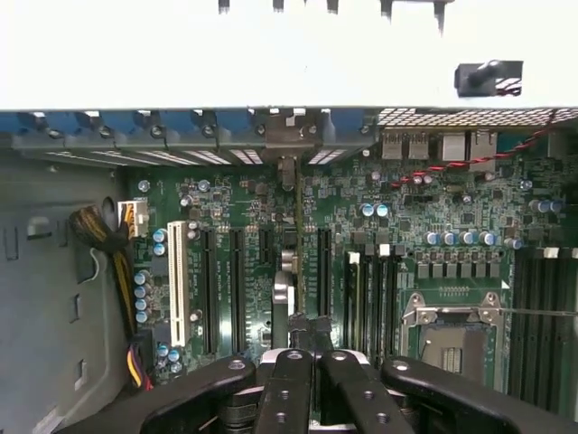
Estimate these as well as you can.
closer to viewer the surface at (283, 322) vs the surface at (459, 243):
the surface at (283, 322)
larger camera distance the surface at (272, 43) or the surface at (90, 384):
the surface at (272, 43)
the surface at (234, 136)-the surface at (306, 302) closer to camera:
the surface at (234, 136)
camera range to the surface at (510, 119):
0.194 m
